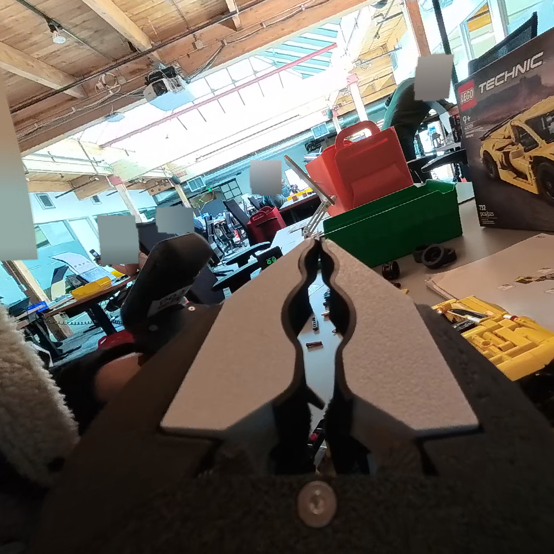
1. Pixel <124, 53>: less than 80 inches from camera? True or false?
false
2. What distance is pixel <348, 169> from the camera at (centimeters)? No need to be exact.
113 centimeters
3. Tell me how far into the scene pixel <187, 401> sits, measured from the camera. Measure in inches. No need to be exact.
3 inches
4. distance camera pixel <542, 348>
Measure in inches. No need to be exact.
7 inches
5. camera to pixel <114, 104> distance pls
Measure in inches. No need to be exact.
191 inches
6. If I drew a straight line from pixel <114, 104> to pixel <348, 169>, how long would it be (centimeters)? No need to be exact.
484 centimeters
